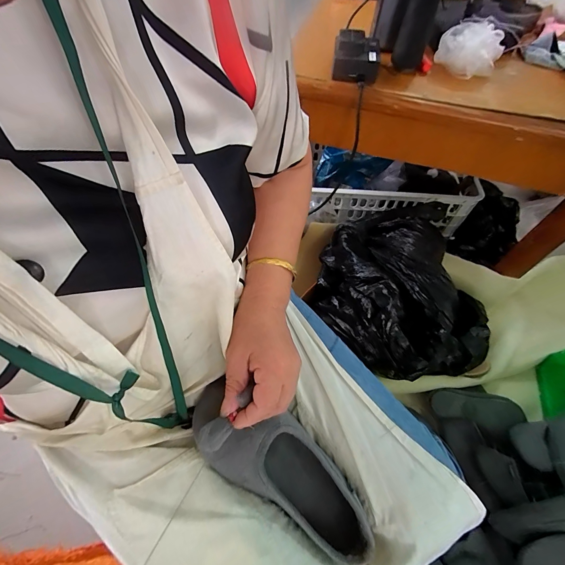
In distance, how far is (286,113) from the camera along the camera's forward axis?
11.24 inches

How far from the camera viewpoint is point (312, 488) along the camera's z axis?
343mm

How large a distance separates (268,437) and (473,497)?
218mm

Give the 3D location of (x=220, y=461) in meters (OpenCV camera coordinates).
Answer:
(-0.063, 0.180, 0.305)

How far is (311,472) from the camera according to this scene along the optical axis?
35.4cm

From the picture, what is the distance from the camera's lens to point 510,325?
86.2 cm

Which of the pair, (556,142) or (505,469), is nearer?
(556,142)

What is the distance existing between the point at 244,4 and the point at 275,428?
0.352 metres

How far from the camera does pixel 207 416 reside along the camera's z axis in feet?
0.997

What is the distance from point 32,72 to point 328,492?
42.5cm

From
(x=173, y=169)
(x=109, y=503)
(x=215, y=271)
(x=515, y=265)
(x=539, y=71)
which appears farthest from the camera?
(x=515, y=265)

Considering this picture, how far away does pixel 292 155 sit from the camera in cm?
33.3

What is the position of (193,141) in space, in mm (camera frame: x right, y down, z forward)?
(-58, -92, 197)

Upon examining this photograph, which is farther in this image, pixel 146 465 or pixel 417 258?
pixel 417 258

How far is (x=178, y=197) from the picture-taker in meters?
0.184

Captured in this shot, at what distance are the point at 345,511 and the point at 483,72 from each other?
673 millimetres

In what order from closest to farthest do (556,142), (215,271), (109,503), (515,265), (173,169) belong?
1. (173,169)
2. (215,271)
3. (109,503)
4. (556,142)
5. (515,265)

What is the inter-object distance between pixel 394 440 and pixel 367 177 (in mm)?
714

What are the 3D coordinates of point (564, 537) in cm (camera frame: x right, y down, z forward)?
(48.5, 43.9, 52.4)

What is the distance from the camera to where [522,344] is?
0.848m

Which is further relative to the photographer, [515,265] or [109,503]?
[515,265]

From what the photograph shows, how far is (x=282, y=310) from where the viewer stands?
33.1 centimetres

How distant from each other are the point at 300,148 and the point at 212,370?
26.1 centimetres
